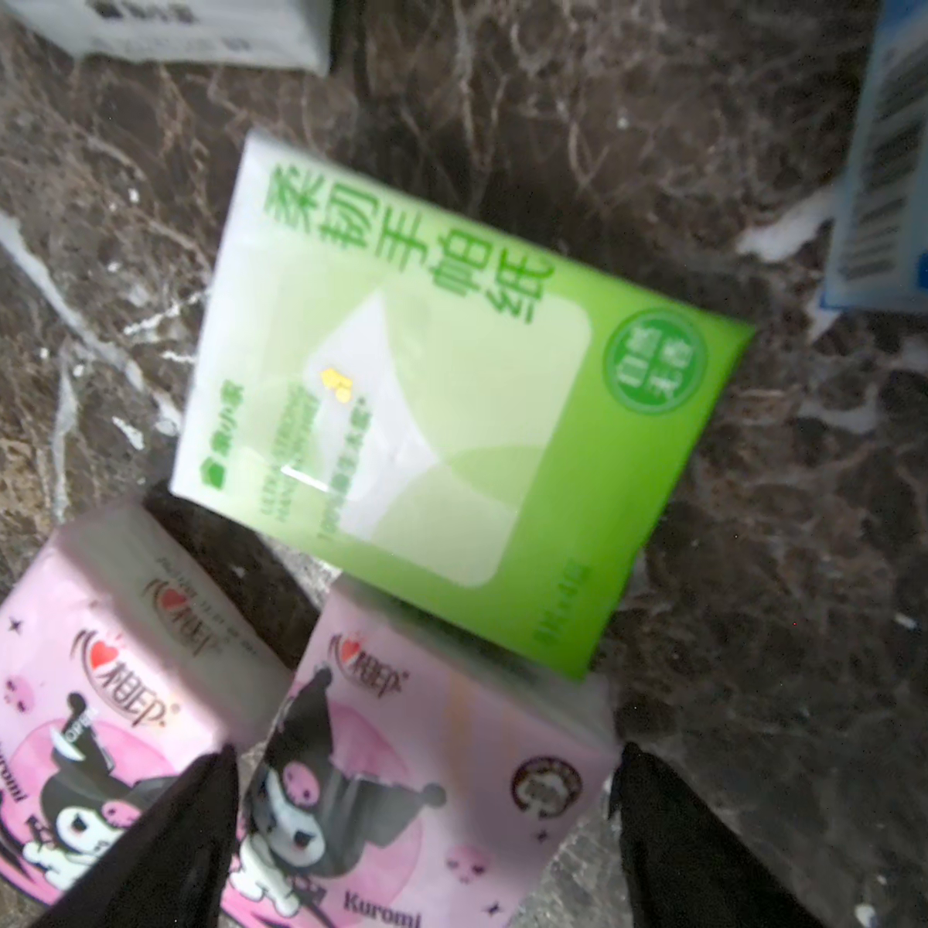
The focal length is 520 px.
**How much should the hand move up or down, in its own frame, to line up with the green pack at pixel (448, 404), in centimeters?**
up by 6.4

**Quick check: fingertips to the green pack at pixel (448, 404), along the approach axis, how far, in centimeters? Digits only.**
0.6

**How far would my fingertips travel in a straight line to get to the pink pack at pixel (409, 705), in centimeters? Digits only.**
2.0

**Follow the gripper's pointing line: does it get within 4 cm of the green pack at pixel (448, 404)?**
No.

